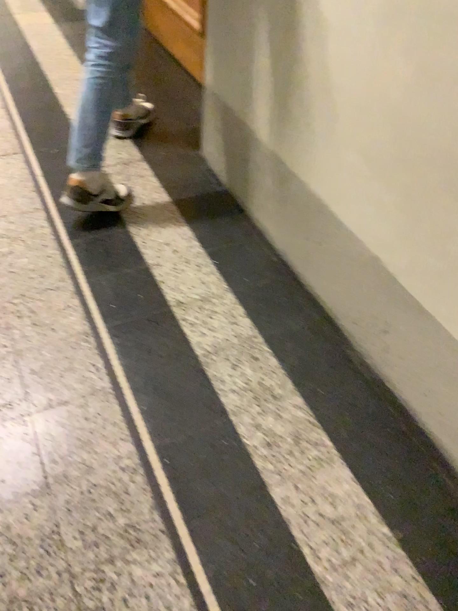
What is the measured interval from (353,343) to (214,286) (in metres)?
0.45

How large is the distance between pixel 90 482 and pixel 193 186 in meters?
1.21

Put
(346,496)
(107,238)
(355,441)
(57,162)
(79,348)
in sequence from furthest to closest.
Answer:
(57,162), (107,238), (79,348), (355,441), (346,496)

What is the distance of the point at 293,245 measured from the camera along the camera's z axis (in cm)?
169

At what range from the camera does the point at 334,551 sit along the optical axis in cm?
107

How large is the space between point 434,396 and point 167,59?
2.24m

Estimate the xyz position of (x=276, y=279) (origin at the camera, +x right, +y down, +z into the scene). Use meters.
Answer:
(0.16, -0.06, 1.64)

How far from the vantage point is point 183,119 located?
235 centimetres

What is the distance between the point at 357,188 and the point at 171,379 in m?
0.69

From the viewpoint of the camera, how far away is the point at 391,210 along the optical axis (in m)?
1.19

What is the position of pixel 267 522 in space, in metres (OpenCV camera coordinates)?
(0.08, 0.49, 1.10)

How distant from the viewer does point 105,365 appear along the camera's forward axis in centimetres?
135

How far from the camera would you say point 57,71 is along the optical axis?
2572 mm

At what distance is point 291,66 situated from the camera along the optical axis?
1.44 m

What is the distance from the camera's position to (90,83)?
1.52 metres

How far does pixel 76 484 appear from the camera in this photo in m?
1.12

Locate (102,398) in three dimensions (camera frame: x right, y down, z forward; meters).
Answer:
(-0.32, 0.25, 1.27)

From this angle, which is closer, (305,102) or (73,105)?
(305,102)

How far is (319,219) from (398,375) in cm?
50

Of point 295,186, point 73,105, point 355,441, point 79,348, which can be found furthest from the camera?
point 73,105

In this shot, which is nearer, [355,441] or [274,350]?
[355,441]

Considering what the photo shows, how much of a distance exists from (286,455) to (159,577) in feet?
1.26
